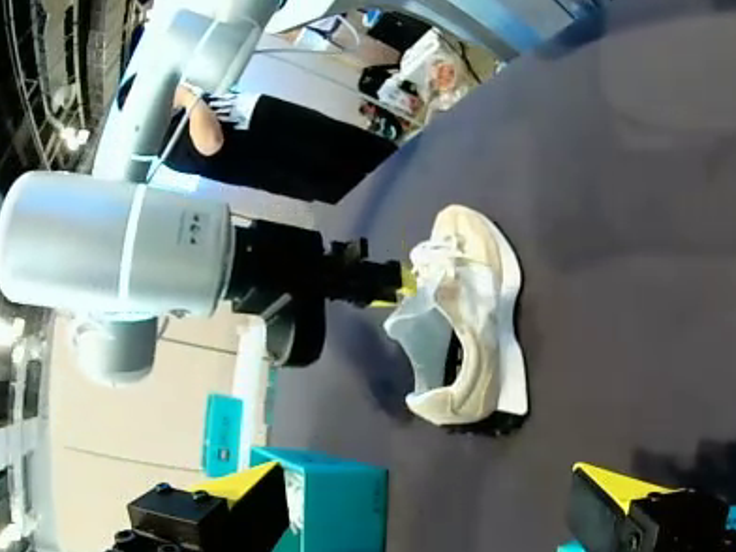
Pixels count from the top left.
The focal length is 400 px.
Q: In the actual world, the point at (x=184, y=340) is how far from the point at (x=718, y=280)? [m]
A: roughly 2.436 m
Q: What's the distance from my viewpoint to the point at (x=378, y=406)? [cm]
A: roughly 63.8 cm
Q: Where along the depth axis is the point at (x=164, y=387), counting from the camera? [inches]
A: roughly 83.1 in
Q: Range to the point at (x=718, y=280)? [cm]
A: roughly 23.3 cm
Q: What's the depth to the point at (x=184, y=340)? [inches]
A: roughly 86.4 in
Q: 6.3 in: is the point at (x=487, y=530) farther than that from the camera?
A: yes
